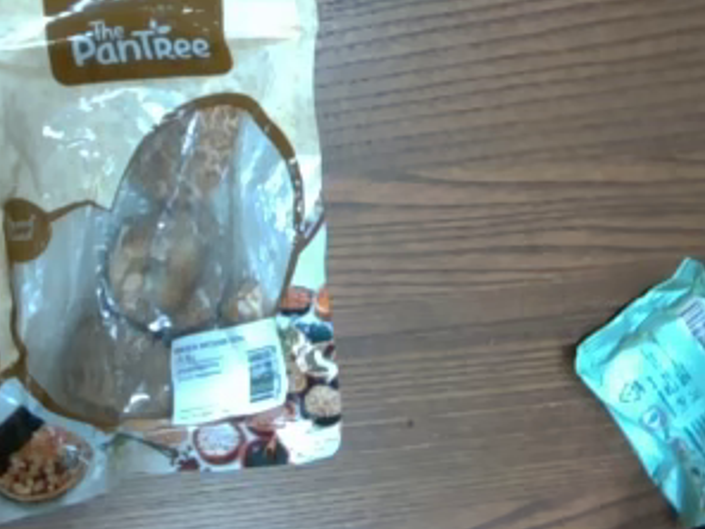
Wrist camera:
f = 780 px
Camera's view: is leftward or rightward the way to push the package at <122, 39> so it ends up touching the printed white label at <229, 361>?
rightward

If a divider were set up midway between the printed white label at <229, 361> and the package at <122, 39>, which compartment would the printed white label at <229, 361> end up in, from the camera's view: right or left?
right

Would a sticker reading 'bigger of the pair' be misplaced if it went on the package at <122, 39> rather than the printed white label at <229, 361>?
no

